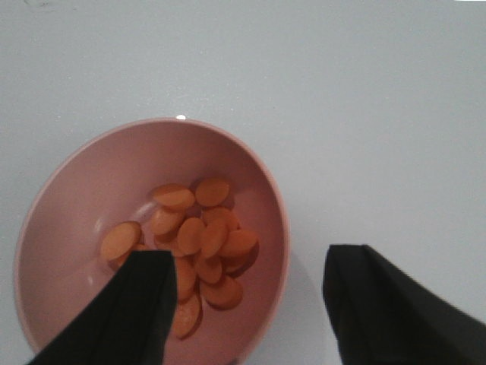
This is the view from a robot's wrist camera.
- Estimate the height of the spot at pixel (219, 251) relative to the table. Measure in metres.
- 0.020 meters
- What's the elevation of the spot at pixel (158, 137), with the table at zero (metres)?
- 0.043 meters
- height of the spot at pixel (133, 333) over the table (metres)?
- 0.160 meters
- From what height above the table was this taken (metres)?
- 0.242 meters
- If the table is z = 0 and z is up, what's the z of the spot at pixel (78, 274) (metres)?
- 0.016 meters
